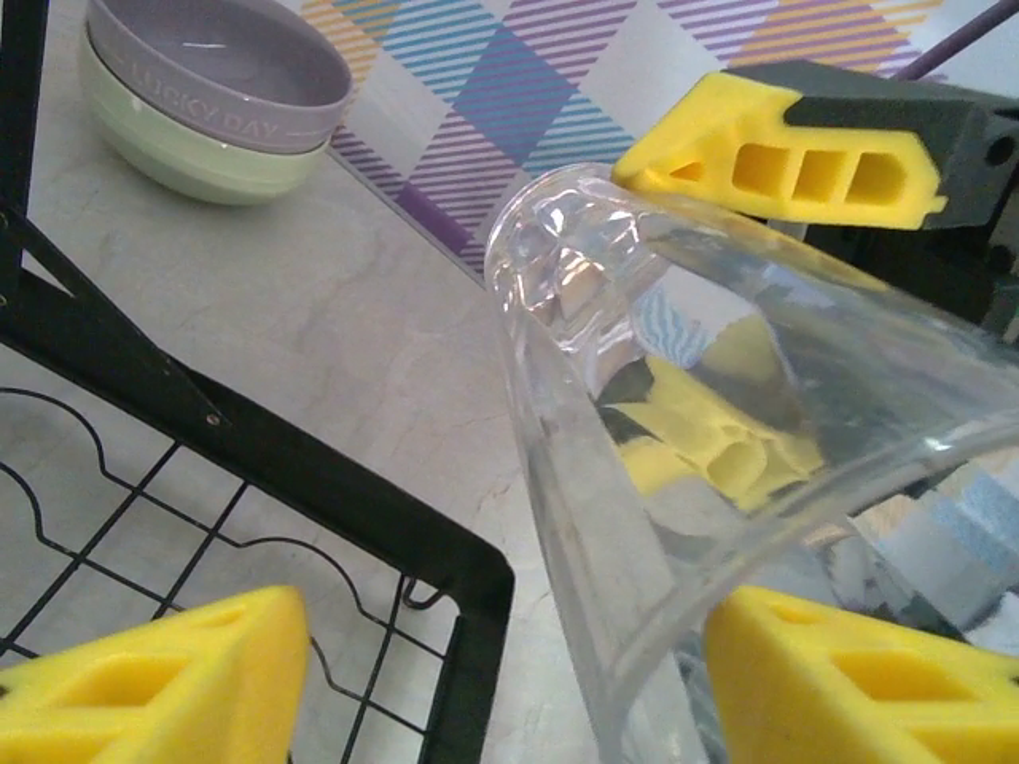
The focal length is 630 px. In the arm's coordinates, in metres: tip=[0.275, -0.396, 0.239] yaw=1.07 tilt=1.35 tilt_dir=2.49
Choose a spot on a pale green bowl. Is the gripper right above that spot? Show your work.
Pale green bowl: at (193, 159)
Spot straight below the gripper: below the image
Gap right in the image ≈ -0.125 m
Gap up in the image ≈ 0.327 m
Image right, in the arm's axes = (cos(yaw), sin(yaw)) = (cos(1.07), sin(1.07)) = (0.480, 0.877)
Image up, in the arm's axes = (-sin(yaw), cos(yaw)) = (-0.877, 0.480)
Move = gap right * image right + gap up * image up = -0.125 * (0.480, 0.877) + 0.327 * (-0.877, 0.480) = (-0.347, 0.047) m
New position = tip + move = (0.275, -0.396) + (-0.347, 0.047) = (-0.072, -0.349) m
Length of the move = sqrt((-0.347)^2 + 0.047^2) = 0.350 m
Lined up (within 0.02 m)? 0.350 >= 0.02, so no
